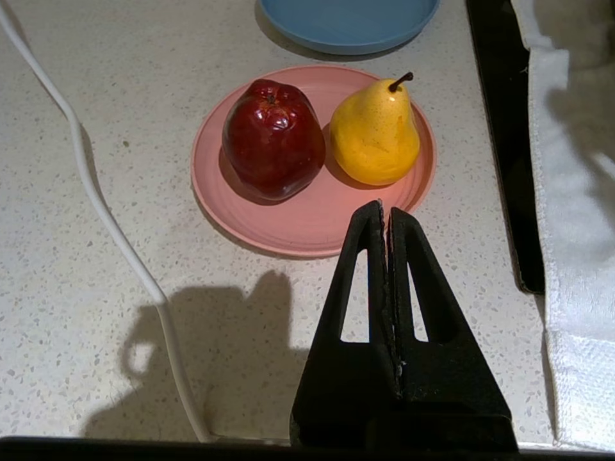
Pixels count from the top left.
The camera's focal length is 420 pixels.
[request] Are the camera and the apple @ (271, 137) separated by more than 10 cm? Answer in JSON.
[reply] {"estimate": true}
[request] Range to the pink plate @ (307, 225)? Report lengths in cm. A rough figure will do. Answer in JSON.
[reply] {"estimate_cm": 32}
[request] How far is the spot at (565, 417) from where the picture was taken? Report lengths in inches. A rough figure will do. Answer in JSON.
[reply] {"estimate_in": 10}
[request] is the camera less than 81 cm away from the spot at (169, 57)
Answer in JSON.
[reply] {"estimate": true}
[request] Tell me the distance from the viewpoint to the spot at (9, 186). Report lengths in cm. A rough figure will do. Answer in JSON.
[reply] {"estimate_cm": 35}
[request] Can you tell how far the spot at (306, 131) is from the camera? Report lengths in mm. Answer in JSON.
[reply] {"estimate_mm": 278}
